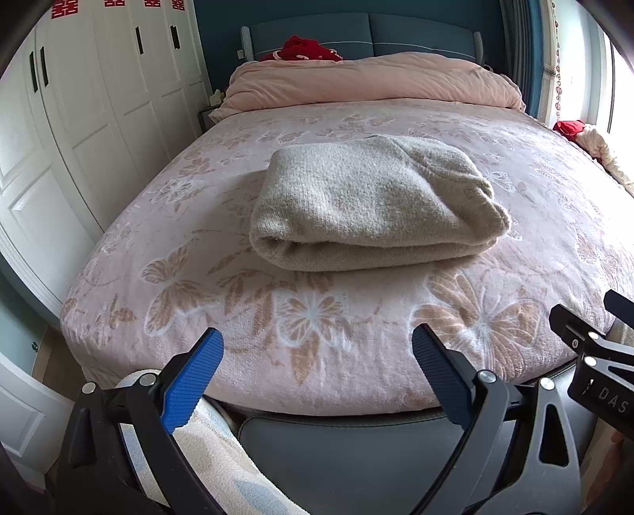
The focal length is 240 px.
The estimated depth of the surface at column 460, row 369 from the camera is 70 millimeters.
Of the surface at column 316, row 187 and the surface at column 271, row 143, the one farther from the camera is the surface at column 271, row 143.
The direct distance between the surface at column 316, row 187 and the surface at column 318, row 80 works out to 926 millimeters.
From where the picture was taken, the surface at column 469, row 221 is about 194 millimeters away.
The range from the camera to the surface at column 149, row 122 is 1092 millimeters.
